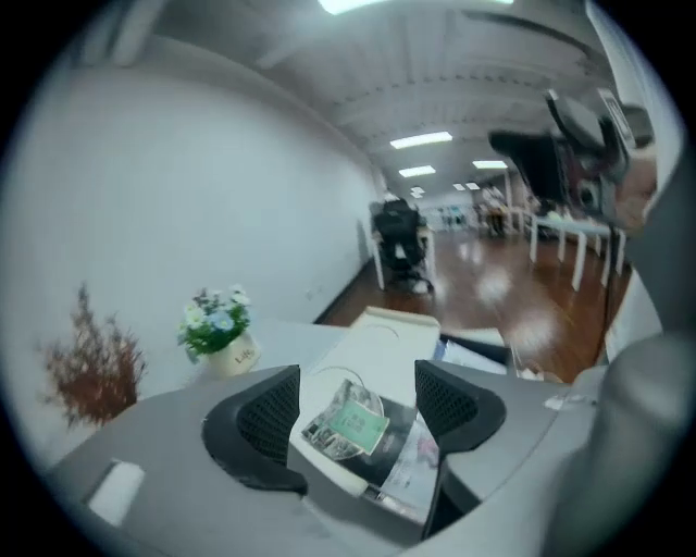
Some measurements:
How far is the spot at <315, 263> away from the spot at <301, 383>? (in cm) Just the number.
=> 158.7
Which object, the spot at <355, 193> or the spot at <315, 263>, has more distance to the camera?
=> spot at <355, 193>
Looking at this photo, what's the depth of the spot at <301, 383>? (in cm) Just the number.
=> 18.7
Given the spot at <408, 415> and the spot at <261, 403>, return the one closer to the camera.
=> spot at <261, 403>
